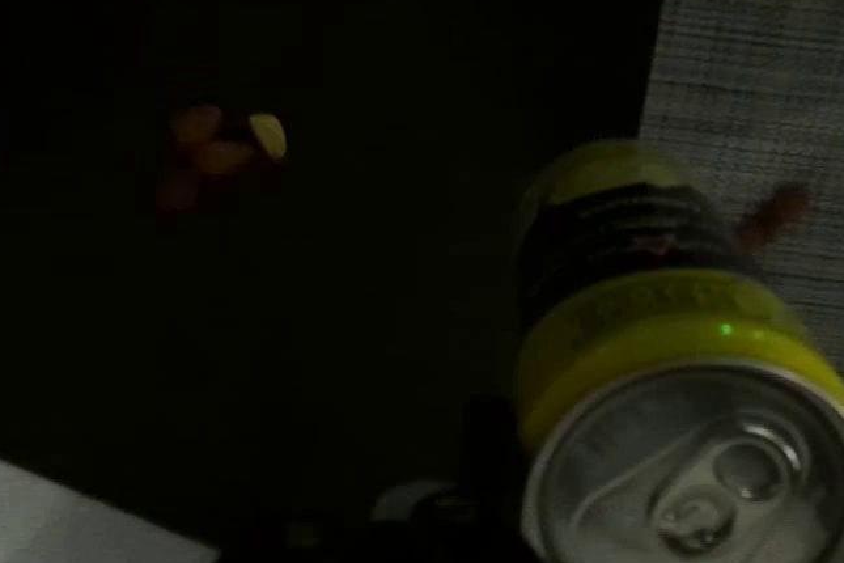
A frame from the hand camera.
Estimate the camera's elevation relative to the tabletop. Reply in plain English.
The lens's height over the tabletop is 0.325 meters.
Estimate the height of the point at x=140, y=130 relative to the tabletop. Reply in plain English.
Measured up from the tabletop, the point at x=140, y=130 is at 0.000 meters.
